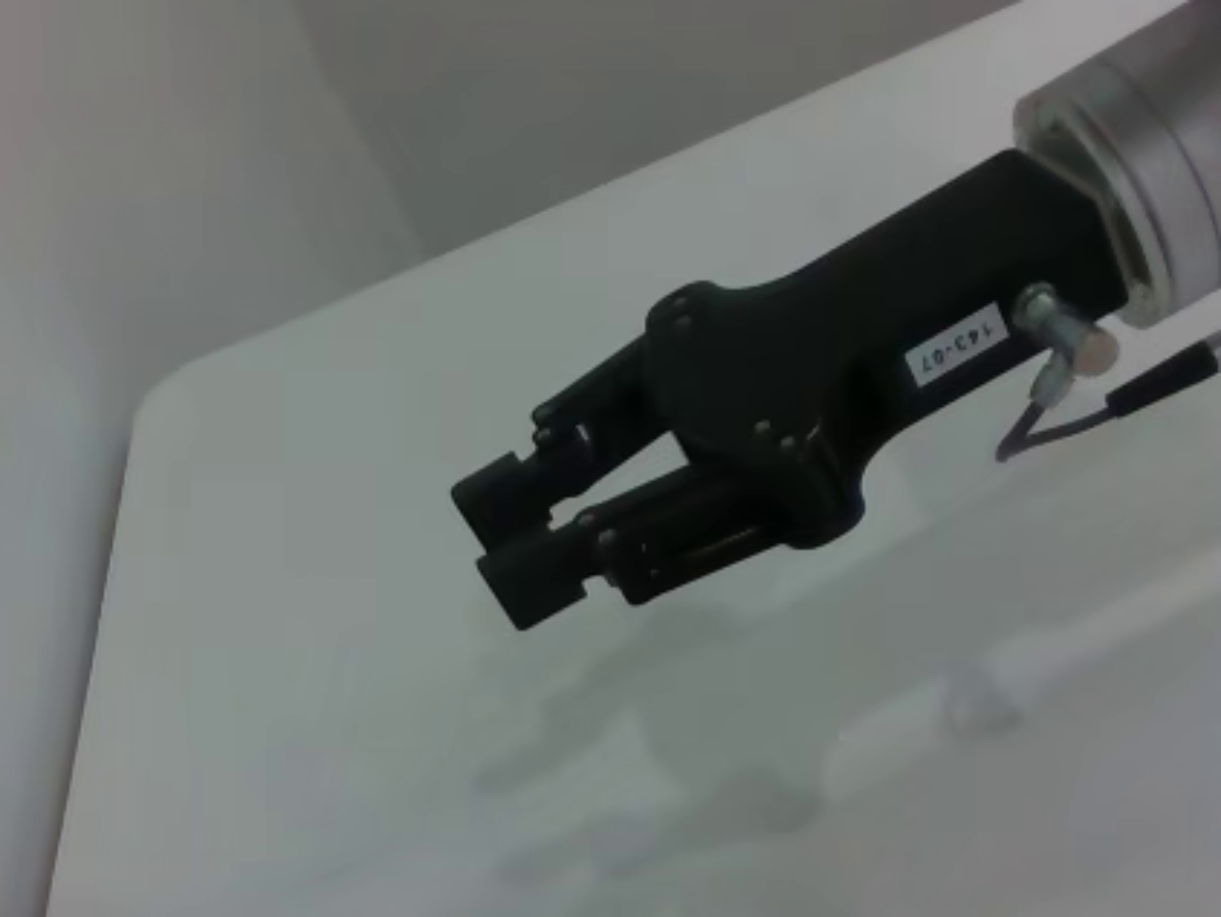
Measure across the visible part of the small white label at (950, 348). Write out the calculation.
Physical span ≈ 2.0 cm
Edge pixels: (911, 372), (1001, 320)
Span in pixels = √((1001 - 911)² + (372 - 320)²) = 104 px
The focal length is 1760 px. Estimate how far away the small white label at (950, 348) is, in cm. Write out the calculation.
Distance from the camera = focal length × physical span / span in pixels = 1760 × 2.0 / 104 = 33.8 cm
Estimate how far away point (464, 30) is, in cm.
102.0
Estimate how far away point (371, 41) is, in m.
1.024
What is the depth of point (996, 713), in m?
0.410
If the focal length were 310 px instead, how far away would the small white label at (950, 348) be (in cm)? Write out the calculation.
Distance from the camera = focal length × physical span / span in pixels = 310 × 2.0 / 104 = 6.0 cm
